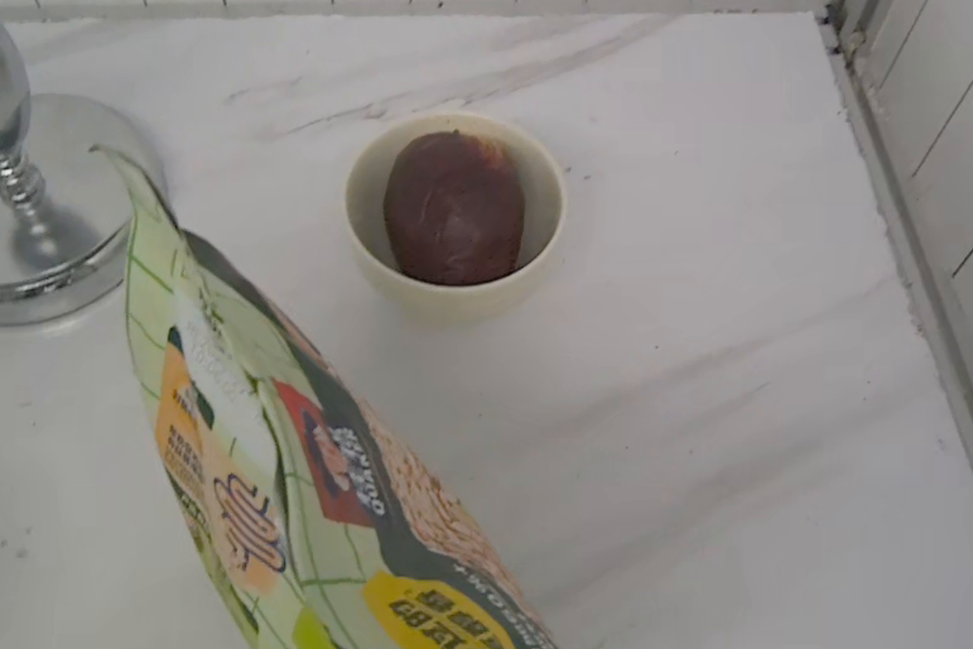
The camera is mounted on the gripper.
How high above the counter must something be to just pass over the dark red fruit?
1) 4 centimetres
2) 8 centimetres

2) 8 centimetres

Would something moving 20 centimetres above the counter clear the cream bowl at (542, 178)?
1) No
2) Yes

2) Yes

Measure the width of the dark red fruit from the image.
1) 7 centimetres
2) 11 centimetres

1) 7 centimetres

